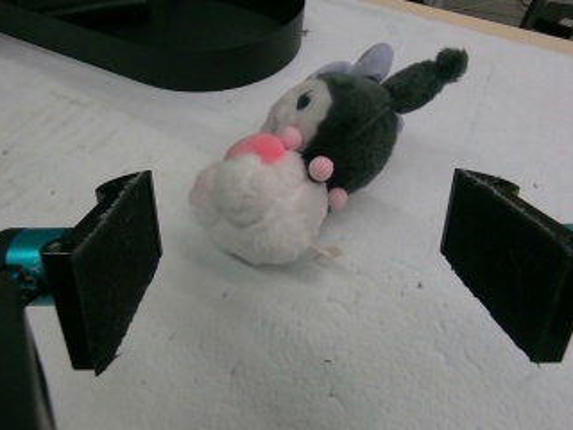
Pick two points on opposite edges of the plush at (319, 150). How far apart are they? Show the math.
Physical size: about 11.8 cm
Opposite edges: (219, 246), (407, 67)
Apparent size = sqrt((407 - 219)^2 + (246 - 67)^2) = 260 px
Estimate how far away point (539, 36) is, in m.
0.345
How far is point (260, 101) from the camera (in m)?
0.258
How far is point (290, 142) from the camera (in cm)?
16.1
